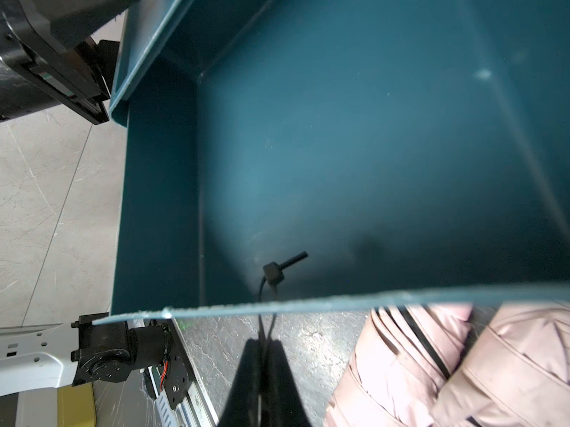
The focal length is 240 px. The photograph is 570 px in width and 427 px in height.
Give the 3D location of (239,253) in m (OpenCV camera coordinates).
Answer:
(-0.029, 0.023, 0.148)

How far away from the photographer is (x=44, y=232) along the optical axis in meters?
0.502

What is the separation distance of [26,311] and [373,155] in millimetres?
829

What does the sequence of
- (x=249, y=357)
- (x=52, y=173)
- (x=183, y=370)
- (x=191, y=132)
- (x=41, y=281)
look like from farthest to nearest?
(x=41, y=281) → (x=52, y=173) → (x=183, y=370) → (x=191, y=132) → (x=249, y=357)

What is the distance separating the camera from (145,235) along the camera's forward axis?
145 millimetres

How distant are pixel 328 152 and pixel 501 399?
16.6cm

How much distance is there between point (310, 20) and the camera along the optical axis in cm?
13.4

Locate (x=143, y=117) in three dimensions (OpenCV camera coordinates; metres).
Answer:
(-0.097, -0.062, 0.157)

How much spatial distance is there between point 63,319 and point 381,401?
791 mm

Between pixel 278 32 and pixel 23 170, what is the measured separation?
59.5 cm

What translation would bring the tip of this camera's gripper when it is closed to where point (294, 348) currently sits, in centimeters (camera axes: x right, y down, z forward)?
(1.6, 9.8, 18.8)

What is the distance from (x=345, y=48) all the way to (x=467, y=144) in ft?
0.232

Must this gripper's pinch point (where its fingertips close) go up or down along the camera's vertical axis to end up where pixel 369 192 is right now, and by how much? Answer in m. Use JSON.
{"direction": "up", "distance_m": 0.059}

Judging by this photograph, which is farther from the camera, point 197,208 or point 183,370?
point 183,370

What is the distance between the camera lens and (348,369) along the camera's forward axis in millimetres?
217

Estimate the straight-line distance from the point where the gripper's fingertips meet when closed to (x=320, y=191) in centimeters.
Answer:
6.9

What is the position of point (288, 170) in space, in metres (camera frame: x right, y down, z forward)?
(0.001, -0.022, 0.131)

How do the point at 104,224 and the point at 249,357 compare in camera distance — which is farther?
the point at 104,224

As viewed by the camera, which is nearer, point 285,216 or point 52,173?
point 285,216

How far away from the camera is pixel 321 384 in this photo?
256 millimetres

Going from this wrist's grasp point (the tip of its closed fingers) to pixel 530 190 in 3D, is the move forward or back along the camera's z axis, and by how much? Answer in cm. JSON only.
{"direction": "back", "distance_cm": 1.9}

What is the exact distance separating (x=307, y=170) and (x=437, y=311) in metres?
0.151

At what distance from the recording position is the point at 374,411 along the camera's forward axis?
18.6 centimetres

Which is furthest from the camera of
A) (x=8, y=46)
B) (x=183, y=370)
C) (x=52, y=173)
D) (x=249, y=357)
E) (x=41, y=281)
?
(x=41, y=281)

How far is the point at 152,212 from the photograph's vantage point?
0.150 m

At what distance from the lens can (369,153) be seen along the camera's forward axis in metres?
0.106

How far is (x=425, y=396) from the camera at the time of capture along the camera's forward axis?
17.6cm
